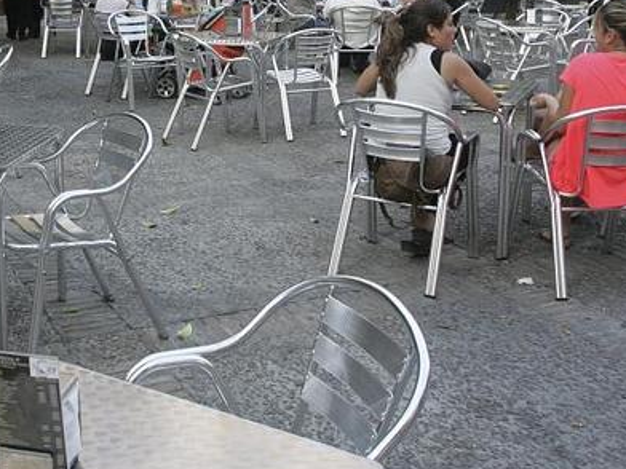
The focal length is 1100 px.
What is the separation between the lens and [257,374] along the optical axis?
4119mm

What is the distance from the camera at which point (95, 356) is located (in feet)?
14.0

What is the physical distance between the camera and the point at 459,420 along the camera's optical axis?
375cm

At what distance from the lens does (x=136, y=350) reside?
433cm

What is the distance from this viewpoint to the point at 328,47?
8651mm

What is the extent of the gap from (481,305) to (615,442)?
1.34 m

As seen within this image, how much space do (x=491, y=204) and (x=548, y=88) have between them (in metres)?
0.92

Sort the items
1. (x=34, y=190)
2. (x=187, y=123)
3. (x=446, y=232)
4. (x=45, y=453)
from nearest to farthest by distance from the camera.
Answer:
(x=45, y=453)
(x=446, y=232)
(x=34, y=190)
(x=187, y=123)

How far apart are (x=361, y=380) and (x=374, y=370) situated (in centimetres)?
22

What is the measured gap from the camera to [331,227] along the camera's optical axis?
6.10 metres

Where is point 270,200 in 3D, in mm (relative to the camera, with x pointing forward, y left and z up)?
(6719, 258, 209)

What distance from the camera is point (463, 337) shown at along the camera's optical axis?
4479mm

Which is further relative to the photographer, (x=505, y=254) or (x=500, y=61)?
(x=500, y=61)

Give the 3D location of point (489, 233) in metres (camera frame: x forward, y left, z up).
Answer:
(5.96, -0.94, 0.00)

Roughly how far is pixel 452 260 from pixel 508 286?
434 mm

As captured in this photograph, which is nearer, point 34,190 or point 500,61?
point 34,190

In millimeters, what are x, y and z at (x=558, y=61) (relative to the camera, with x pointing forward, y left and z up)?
(8177, -1801, 1275)

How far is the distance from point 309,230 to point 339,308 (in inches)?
141

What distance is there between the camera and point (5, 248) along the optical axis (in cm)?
409

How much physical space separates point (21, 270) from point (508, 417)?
2.64 metres

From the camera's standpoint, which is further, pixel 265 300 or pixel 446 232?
pixel 446 232

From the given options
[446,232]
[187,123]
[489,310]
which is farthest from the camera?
[187,123]

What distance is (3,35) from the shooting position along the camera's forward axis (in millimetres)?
16437
